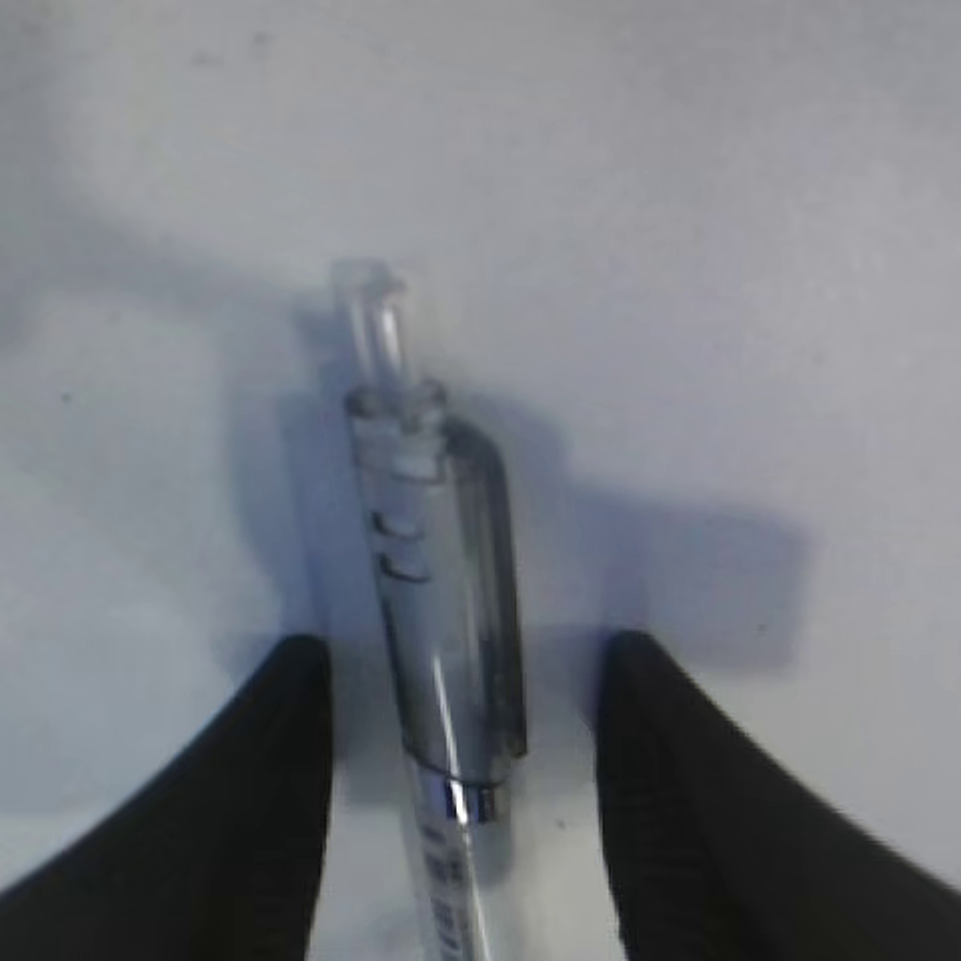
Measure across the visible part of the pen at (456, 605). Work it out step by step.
Physical size ~ 1.5 cm
Endpoints: (382, 617), (515, 597)
Size in the image = sqrt((515 - 382)**2 + (617 - 597)**2) = 134 px
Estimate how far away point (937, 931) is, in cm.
6.4
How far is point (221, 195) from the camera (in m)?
0.097
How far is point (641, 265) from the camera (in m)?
0.099
